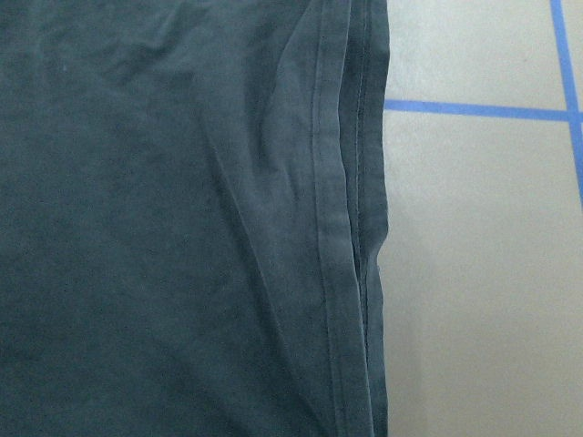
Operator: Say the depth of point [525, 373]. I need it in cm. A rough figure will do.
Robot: 27
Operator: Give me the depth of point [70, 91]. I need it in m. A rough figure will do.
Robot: 0.33
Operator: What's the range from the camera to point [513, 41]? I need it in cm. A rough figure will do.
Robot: 36
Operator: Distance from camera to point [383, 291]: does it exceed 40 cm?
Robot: no
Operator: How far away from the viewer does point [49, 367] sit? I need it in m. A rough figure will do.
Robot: 0.27
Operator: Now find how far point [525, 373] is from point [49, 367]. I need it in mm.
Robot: 306
